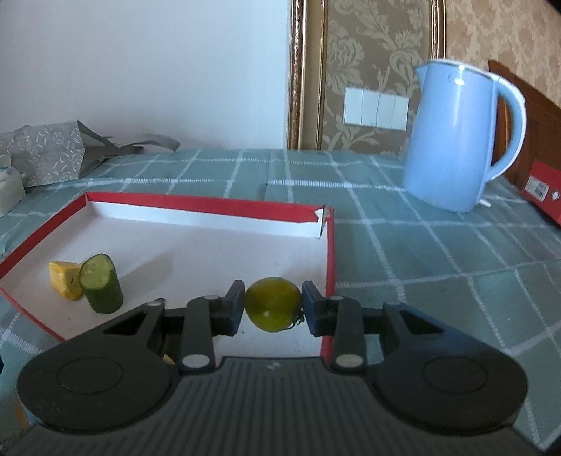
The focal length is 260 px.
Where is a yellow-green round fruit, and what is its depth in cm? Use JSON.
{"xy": [273, 300], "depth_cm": 12.6}
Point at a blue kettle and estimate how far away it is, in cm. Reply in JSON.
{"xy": [447, 167], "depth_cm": 32.7}
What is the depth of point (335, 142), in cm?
60.8
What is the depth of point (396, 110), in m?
0.560
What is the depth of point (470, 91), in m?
0.265
